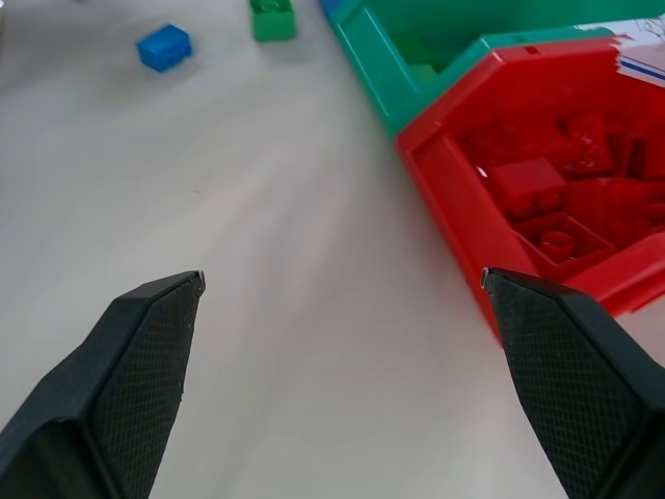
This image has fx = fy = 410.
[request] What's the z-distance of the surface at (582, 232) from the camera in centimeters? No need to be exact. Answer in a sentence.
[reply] The camera depth at the surface at (582, 232) is 18 centimeters.
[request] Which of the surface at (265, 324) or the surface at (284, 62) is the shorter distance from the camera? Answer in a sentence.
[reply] Comparing the surface at (265, 324) with the surface at (284, 62), the nearer to the camera is the surface at (265, 324).
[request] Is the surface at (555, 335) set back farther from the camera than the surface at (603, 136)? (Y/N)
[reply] N
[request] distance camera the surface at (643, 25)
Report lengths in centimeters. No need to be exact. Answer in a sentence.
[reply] Looking through the camera, the surface at (643, 25) is about 22 centimeters away.
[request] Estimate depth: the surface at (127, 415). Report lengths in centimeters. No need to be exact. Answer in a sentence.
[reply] The surface at (127, 415) has a depth from the camera of 6 centimeters.
